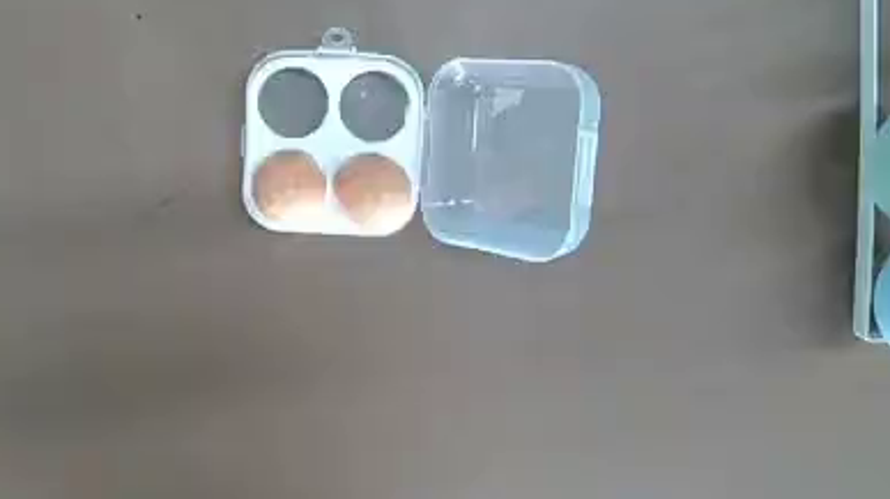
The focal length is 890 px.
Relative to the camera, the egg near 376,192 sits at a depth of 19.6 inches.
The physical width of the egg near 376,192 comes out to 1.9 inches.
